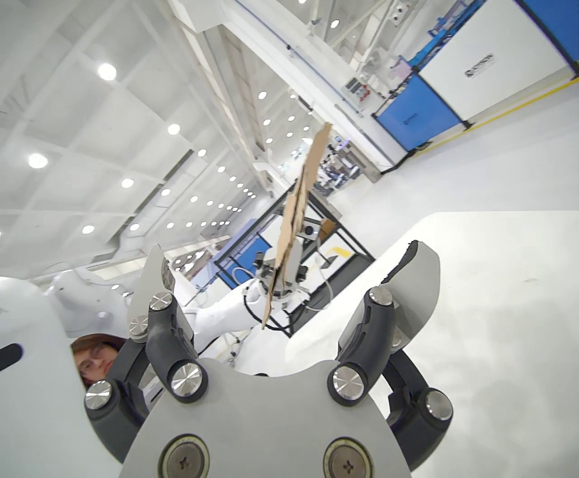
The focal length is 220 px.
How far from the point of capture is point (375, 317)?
73mm

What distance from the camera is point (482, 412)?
19.2 cm

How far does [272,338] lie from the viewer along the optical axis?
2229 millimetres

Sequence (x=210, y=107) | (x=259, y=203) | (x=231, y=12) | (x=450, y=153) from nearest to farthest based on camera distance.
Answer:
(x=450, y=153), (x=231, y=12), (x=210, y=107), (x=259, y=203)

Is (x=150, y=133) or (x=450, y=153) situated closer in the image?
(x=450, y=153)

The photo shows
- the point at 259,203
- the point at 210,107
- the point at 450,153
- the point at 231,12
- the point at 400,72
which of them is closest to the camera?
the point at 450,153

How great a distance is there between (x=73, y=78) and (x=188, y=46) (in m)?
1.53

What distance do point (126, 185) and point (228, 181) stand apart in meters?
2.19

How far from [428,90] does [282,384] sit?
3.27m

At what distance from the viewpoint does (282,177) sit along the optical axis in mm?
5152

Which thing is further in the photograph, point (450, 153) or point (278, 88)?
point (278, 88)

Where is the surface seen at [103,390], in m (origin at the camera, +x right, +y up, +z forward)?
(-0.058, -0.054, 0.065)

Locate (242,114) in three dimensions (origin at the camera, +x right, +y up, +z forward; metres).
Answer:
(-0.794, 2.270, 4.457)

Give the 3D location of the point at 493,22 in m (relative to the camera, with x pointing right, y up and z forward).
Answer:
(1.757, 1.659, 1.509)

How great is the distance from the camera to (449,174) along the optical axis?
1.97 metres

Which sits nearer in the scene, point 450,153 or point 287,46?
point 450,153

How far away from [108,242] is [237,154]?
3.28 m

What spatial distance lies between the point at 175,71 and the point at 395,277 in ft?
13.52

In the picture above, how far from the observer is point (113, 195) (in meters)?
3.57

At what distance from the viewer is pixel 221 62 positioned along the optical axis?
341.7 cm

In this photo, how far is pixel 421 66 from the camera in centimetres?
225.4

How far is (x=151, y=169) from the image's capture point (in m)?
3.87

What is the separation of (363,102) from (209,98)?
2.65 metres
